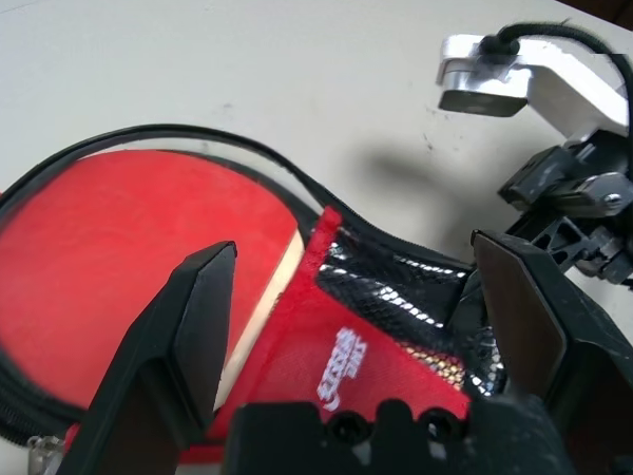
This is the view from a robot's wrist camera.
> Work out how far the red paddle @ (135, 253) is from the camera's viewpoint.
It's roughly 222 mm from the lens.
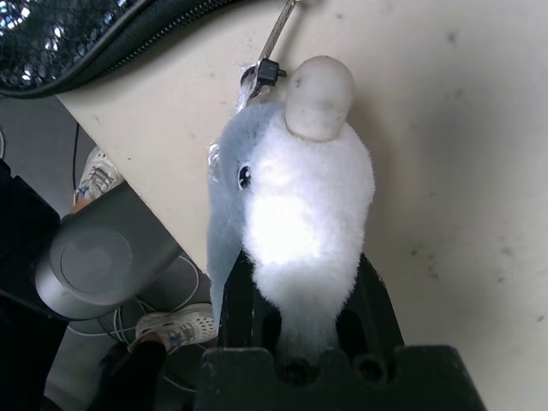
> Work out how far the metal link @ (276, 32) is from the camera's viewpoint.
It's roughly 113 mm from the lens.
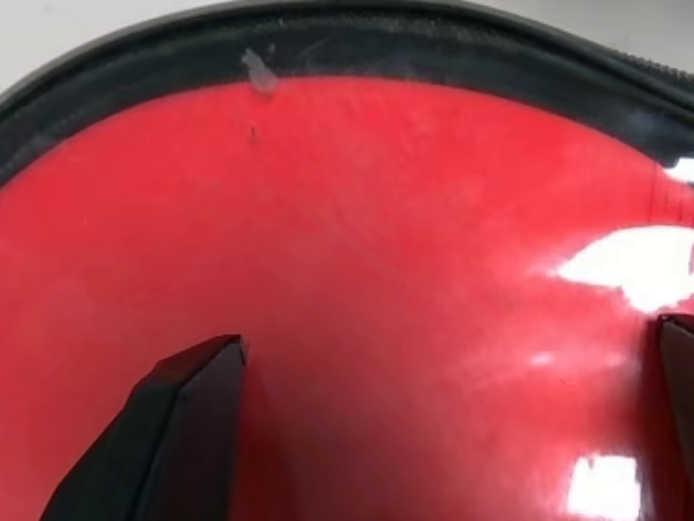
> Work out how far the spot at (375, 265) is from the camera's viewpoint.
It's roughly 132 mm from the lens.
